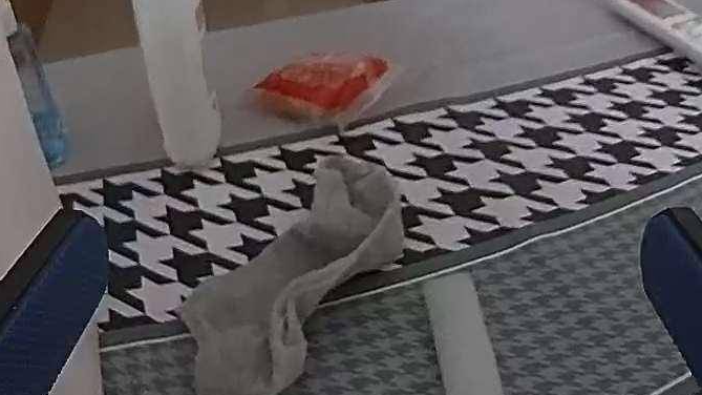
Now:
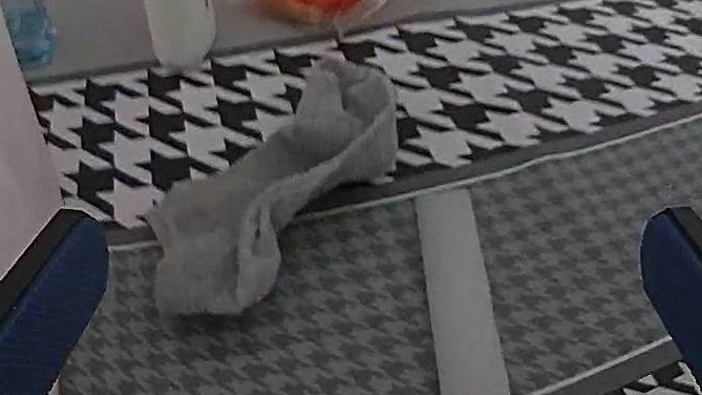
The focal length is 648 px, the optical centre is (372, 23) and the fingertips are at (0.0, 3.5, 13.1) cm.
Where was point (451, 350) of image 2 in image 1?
out of view
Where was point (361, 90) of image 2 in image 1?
[366, 186]
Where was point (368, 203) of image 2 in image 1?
[380, 289]
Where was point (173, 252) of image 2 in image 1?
[208, 345]
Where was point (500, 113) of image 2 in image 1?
[493, 198]
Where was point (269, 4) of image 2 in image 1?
[270, 102]
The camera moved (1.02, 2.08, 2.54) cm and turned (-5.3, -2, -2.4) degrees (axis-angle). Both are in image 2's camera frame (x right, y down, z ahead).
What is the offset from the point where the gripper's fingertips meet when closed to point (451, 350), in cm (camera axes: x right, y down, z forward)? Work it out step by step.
Match in image 1: out of view, so can't triangulate
Depth by eye ≈ 19.5 cm
Right of the camera ≈ 2.6 cm
Down from the camera ≈ 10.8 cm
Offset = (right, down, depth) − fingertips = (2.6, 10.8, 19.5) − (0.0, 3.5, 13.1) = (2.6, 7.3, 6.4) cm
Would the fingertips close on that exact spot? no
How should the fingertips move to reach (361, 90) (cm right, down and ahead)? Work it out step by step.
Match in image 1: (366, 186)
Lens distortion: too large to triangulate
Depth by eye ≈ 29.3 cm
Right of the camera = (x − centre x) × depth / focal length = (361 − 372) × 29.3 / 648 = -0.5 cm
Down from the camera = (y − centre y) × depth / focal length = (90 − 23) × 29.3 / 648 = 3.0 cm
Offset = (right, down, depth) − fingertips = (-0.5, 3.0, 29.3) − (0.0, 3.5, 13.1) = (-0.5, -0.5, 16.2) cm
Would the fingertips close on that exact spot? no
